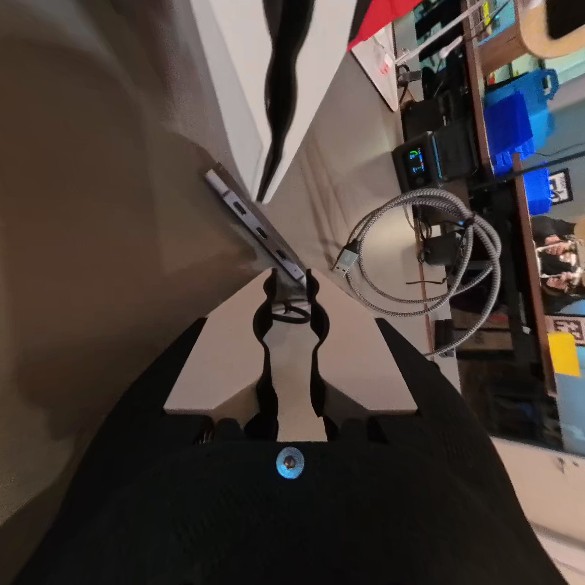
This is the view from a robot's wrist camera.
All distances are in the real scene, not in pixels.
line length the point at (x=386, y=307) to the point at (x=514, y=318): 1.44 m
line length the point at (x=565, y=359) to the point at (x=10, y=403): 2.01 m
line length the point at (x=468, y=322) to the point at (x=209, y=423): 4.01 m
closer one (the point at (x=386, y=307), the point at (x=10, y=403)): the point at (x=10, y=403)
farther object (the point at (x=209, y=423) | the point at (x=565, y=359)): the point at (x=565, y=359)
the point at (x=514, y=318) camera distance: 1.28 m
